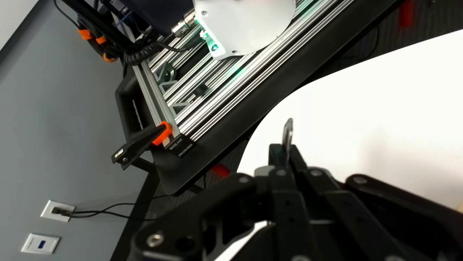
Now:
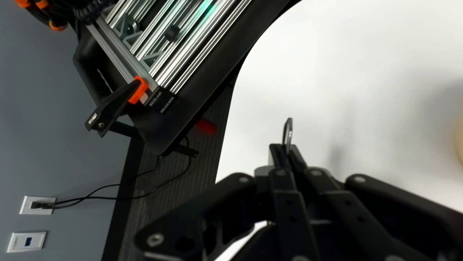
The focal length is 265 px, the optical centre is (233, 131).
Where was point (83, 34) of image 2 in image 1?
[128, 72]
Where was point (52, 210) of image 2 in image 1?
[69, 218]
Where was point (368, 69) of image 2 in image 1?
[369, 156]
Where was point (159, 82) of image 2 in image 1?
[181, 130]
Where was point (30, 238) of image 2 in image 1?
[44, 242]
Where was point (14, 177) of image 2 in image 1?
[43, 182]
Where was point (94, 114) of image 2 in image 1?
[121, 150]
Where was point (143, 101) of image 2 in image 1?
[165, 144]
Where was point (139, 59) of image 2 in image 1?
[169, 105]
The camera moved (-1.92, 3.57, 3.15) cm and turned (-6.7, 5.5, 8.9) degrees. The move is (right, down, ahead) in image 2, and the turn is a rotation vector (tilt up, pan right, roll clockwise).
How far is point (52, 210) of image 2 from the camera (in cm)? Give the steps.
Same point in image 1: (69, 218)
Lens distortion: small
Without the rotation = (69, 218) rotated by (6.7, -5.5, -8.9) degrees = (53, 216)
Disparity in y = 216 - 210 = 6 px, too small to triangulate
Depth: about 114.1 cm
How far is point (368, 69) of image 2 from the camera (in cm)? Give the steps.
Same point in image 1: (369, 156)
Lens distortion: small
Without the rotation = (369, 156) rotated by (6.7, -5.5, -8.9) degrees = (338, 106)
Disparity in y = 106 - 69 = 37 px
Pixels from centre = 106 - 131 = -25 px
Depth = (focal length * move down - pixels from centre * move ahead) / disparity = (265 * 3.57 - (-25) * 3.15) / 37 = (946.05 - (-78.75)) / 37 = 1024.8 / 37 = 27.7 cm
